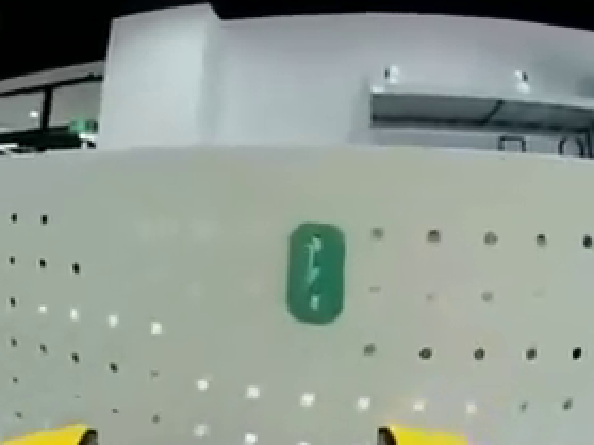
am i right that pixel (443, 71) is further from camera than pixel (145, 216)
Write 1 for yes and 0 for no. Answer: 1
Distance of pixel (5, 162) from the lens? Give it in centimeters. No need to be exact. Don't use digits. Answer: twenty-three centimetres
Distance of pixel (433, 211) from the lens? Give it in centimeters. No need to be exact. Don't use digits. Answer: nineteen centimetres
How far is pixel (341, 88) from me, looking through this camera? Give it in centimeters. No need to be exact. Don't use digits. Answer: two hundred sixty-nine centimetres
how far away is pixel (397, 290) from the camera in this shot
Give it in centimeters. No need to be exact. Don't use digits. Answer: nineteen centimetres
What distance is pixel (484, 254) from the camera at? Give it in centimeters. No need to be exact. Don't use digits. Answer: nineteen centimetres
